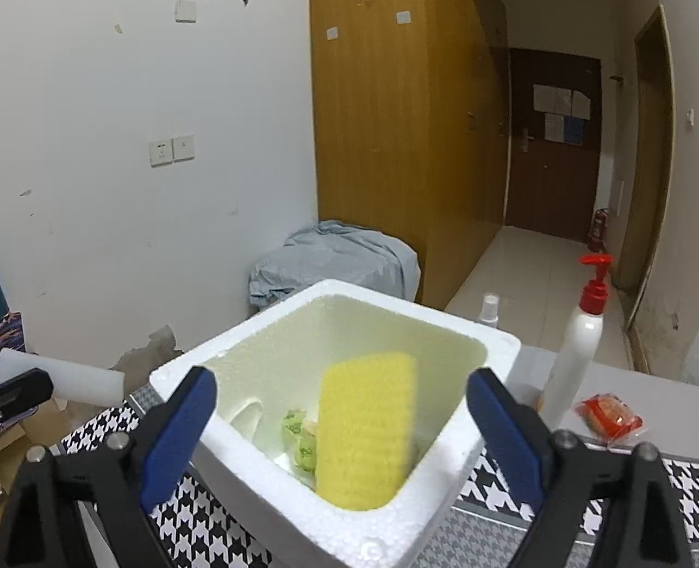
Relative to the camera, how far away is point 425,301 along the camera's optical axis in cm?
160.0

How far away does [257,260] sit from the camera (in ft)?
4.630

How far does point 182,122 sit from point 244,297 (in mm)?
772

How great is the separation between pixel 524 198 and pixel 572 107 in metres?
1.203

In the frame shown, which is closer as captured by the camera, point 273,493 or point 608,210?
point 273,493

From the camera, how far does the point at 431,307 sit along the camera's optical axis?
172.2 cm

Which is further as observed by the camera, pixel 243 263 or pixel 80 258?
pixel 243 263

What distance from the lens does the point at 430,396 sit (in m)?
0.246

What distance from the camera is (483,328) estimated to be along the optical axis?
0.217 meters

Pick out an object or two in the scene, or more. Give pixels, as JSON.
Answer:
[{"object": "yellow sponge", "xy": [367, 435]}, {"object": "foam box", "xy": [449, 495]}]

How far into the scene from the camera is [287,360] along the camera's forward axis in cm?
25.2

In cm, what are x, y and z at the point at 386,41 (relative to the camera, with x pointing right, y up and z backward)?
(16.3, 100.7, -111.0)

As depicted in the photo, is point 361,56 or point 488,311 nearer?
point 488,311

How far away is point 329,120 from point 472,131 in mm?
920

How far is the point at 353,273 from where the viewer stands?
1246 mm

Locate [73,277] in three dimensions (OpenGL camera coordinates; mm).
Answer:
(-835, 15, -754)

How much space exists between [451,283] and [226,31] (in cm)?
177.6

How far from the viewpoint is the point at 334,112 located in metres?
1.395
